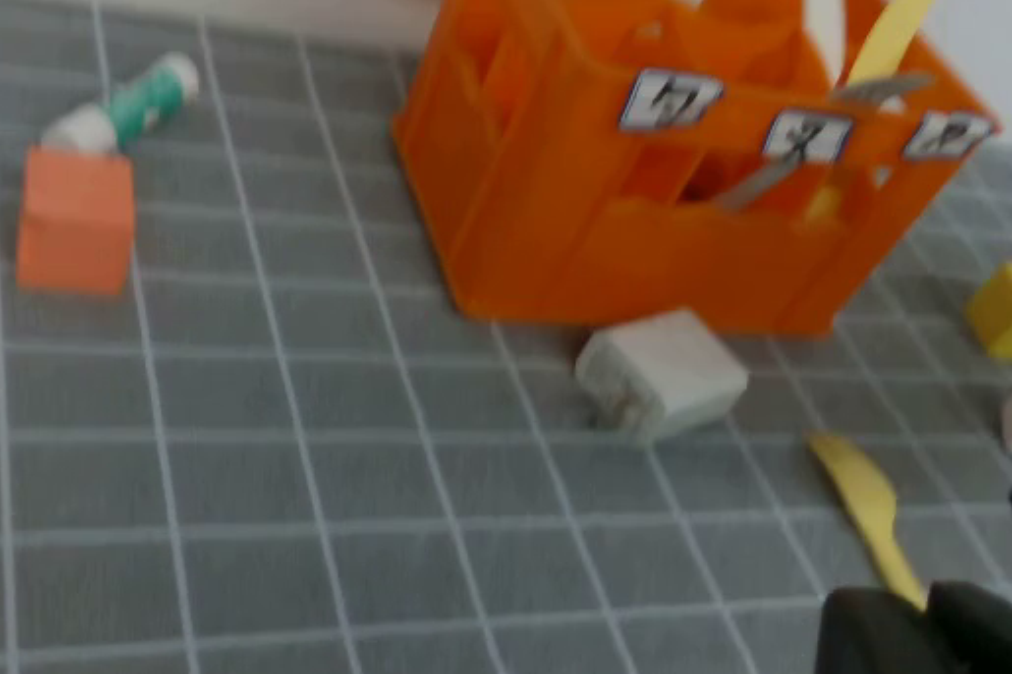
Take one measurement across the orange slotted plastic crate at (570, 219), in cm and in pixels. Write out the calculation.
Actual size ≈ 21.9 cm
Opposite edges: (414, 81), (932, 197)
Apparent size = √((932 − 414)² + (197 − 81)²) = 531 px
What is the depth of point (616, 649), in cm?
38.7
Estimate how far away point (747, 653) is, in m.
0.41
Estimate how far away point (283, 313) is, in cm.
43.6
